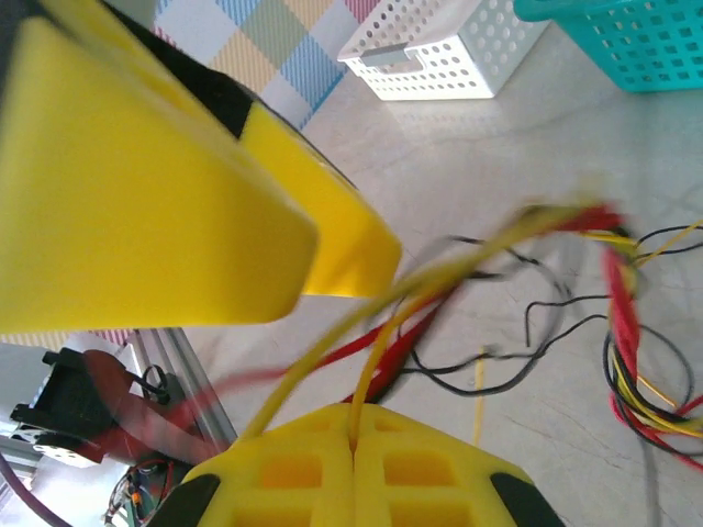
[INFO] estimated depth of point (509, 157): 14.3 inches
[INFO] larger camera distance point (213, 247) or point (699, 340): point (699, 340)
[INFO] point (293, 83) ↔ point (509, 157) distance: 19.4 inches
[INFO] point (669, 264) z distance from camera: 9.3 inches
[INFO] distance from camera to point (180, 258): 2.1 inches
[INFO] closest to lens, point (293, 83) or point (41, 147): point (41, 147)
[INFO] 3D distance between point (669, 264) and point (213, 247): 10.5 inches
